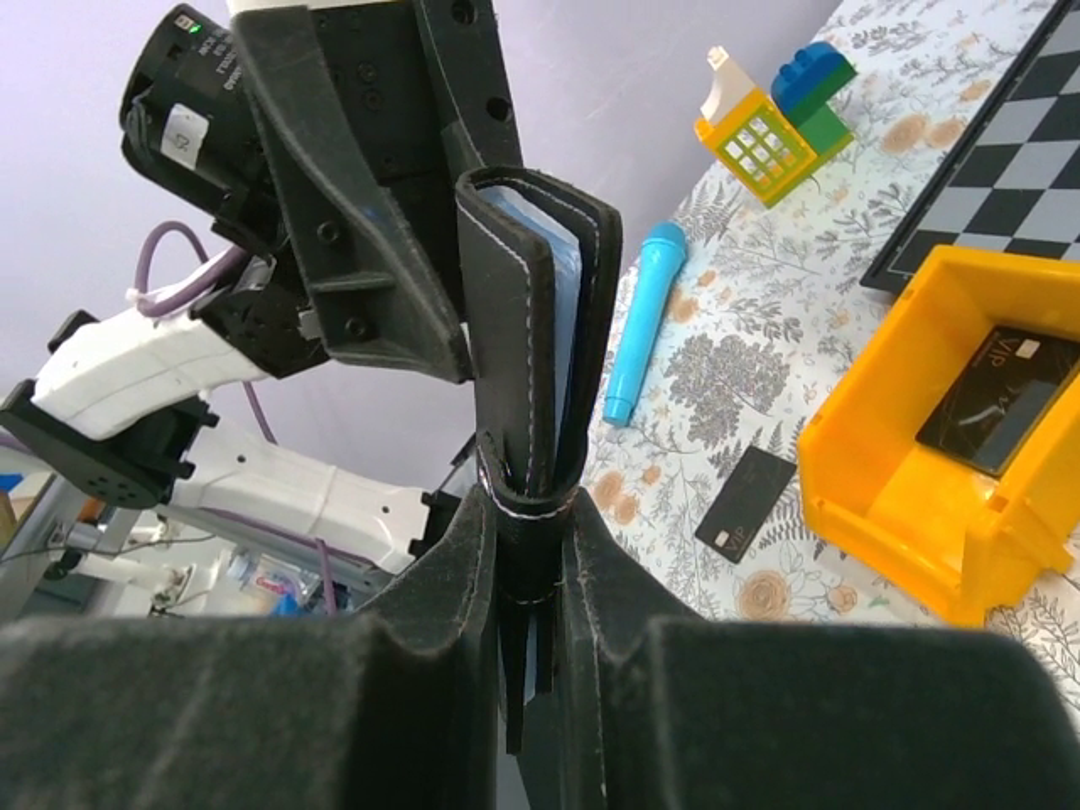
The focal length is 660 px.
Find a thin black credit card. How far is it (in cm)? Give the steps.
Position in the image: (751, 490)
Endpoints: (715, 549), (773, 456)
Apparent size = √((773 − 715)² + (549 − 456)²) = 110 px
Real size ≈ 8.3 cm
Distance from the camera = focal length × real size ÷ apparent size = 660 × 8.3 ÷ 110 = 49.8 cm
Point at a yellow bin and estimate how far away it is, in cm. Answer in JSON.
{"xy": [1025, 513], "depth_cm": 29.1}
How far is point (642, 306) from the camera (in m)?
0.70
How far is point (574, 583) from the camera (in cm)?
9.1
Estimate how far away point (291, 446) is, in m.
0.86
